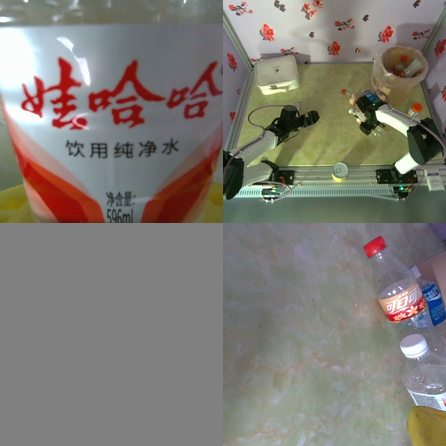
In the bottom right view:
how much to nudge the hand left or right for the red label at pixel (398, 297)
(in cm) The side-to-side move that centers the gripper on the red label at pixel (398, 297) is 12.9 centimetres to the right.
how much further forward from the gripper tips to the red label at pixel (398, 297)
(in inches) Depth-wise, along the approach, the red label at pixel (398, 297) lies in front of the fingers by 8.5 inches.
